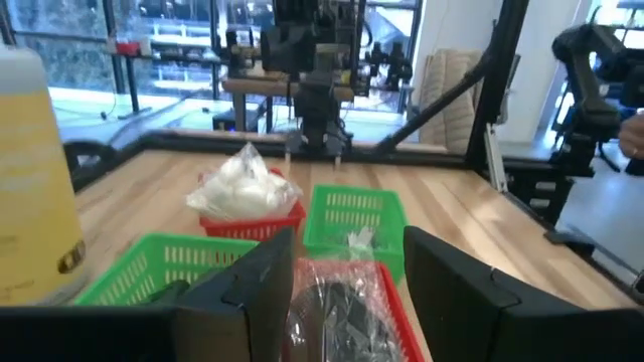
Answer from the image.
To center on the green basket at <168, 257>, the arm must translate left.
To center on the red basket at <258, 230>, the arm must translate left.
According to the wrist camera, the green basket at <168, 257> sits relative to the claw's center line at 11.8 centimetres down.
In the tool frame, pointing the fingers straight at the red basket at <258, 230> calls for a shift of 8.2 centimetres left and 11.3 centimetres down.
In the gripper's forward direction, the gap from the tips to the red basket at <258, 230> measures 21.8 centimetres.
